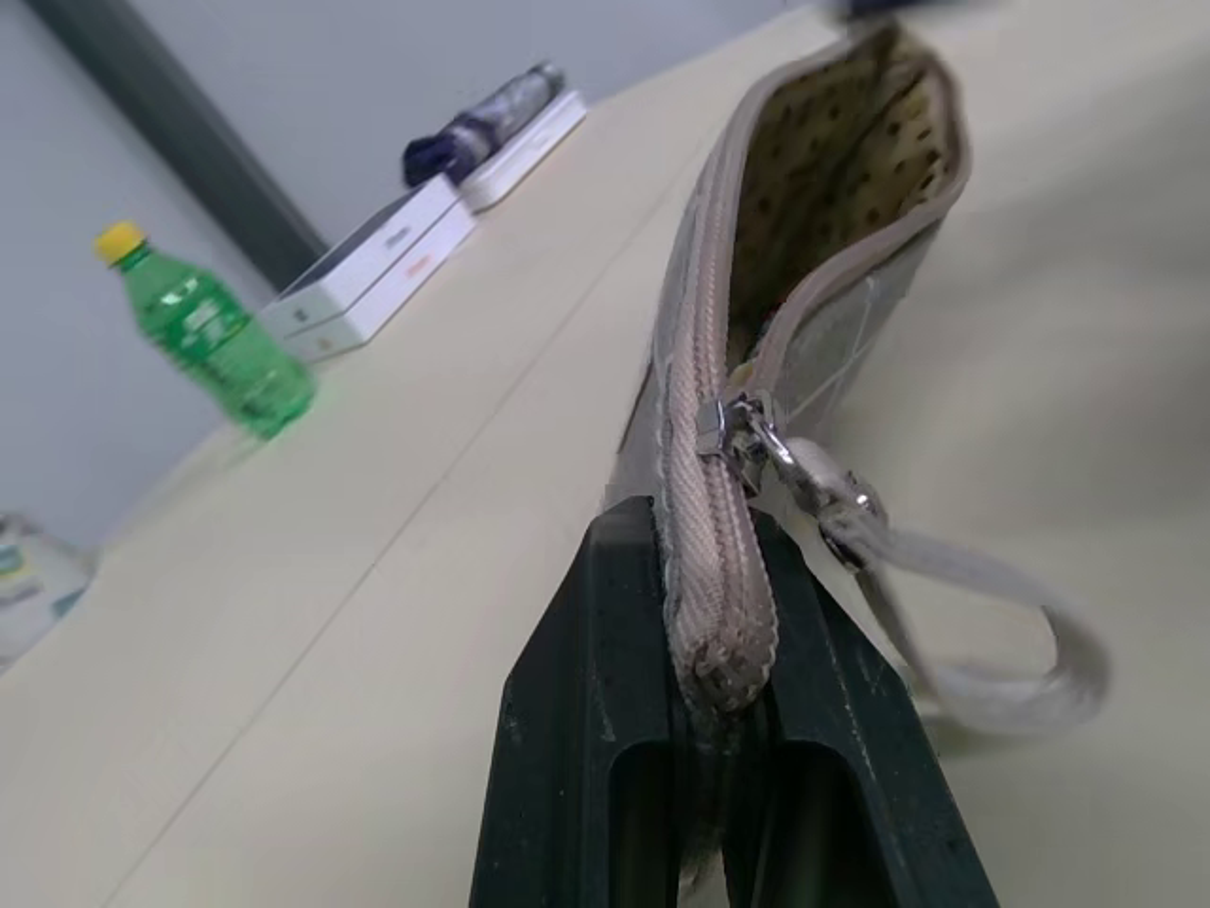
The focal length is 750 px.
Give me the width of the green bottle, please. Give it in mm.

54 mm

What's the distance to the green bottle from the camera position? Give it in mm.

452 mm

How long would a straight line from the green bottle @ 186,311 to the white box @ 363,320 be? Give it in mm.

121 mm

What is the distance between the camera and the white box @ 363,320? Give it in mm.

542 mm

